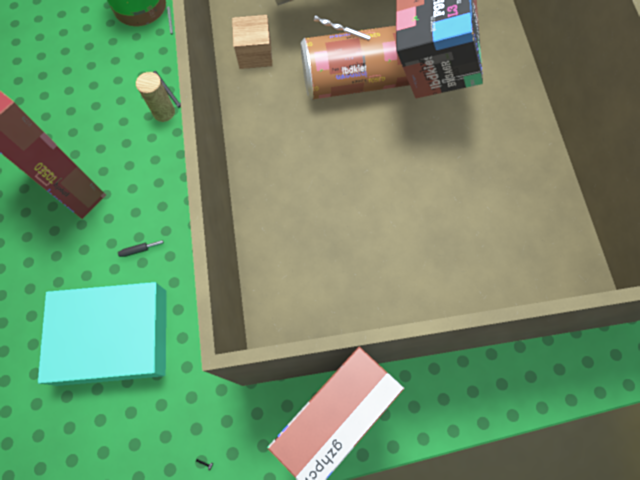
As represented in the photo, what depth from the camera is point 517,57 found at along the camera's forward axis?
62.5 cm

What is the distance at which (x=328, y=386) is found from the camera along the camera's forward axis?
1.100 ft

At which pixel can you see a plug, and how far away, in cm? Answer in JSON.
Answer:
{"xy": [137, 248], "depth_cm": 54.5}

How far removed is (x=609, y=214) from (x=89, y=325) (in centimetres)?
52.4

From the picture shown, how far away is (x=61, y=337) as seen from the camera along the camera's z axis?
19.20 inches

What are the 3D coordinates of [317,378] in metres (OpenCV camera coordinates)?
(-0.002, 0.136, 0.507)

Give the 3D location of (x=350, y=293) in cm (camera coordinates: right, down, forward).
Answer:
(3.2, 5.5, 53.2)

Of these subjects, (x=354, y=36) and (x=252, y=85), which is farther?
(x=252, y=85)

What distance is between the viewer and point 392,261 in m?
0.543

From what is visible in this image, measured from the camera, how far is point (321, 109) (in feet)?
1.984

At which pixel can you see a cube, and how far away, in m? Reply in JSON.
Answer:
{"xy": [252, 41], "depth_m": 0.589}

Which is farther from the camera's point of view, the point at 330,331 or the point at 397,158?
the point at 397,158

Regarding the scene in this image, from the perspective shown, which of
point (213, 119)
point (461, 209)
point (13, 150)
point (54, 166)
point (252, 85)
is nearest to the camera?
point (13, 150)

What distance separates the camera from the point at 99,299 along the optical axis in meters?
0.499

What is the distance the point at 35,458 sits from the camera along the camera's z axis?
0.487 meters

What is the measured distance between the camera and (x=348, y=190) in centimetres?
57.0

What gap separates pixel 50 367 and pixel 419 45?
0.449m

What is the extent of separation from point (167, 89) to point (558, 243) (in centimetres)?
47.7

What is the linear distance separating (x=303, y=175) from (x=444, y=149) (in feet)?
0.535
